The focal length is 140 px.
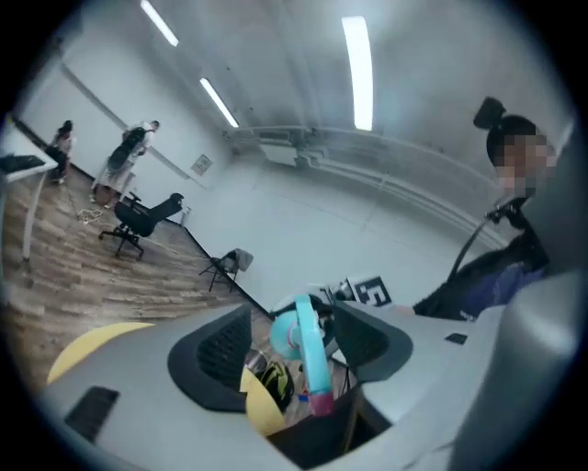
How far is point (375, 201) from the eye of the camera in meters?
2.641

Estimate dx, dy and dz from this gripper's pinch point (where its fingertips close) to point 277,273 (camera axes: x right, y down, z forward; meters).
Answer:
(-0.371, 0.777, 2.684)

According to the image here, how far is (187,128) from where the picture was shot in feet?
10.008

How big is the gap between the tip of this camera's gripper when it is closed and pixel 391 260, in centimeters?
275.8

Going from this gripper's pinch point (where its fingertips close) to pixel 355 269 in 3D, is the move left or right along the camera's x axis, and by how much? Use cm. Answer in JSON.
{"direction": "right", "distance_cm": 109.4}

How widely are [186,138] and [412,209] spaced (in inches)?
251.22

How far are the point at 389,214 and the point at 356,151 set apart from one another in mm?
1534

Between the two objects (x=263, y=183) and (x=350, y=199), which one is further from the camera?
(x=263, y=183)

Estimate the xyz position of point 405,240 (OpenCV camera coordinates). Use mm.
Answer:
(2092, 130, 2205)

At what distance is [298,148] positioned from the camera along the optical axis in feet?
9.738

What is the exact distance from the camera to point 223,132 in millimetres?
3920

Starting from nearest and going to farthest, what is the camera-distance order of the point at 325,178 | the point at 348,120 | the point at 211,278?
the point at 348,120, the point at 211,278, the point at 325,178

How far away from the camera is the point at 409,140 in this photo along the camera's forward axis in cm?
189.1

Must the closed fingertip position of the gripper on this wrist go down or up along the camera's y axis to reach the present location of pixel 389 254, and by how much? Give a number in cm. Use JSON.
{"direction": "down", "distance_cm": 32.7}

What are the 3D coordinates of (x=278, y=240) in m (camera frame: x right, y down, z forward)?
(-0.346, 0.153, 3.036)

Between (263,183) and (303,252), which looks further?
(263,183)

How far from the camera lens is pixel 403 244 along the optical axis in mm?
2195

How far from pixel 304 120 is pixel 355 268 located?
3.287 metres

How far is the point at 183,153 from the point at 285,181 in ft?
11.548

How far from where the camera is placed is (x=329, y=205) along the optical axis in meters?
2.938

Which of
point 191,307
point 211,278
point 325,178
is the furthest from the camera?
point 325,178

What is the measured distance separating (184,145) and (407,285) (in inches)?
265.45

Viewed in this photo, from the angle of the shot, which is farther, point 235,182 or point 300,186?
point 235,182

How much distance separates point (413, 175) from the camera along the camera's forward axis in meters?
2.270

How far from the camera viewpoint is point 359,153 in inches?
103.50

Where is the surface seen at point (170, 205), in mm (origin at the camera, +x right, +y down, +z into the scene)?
(-2122, -480, 1883)

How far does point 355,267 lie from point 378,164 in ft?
7.640
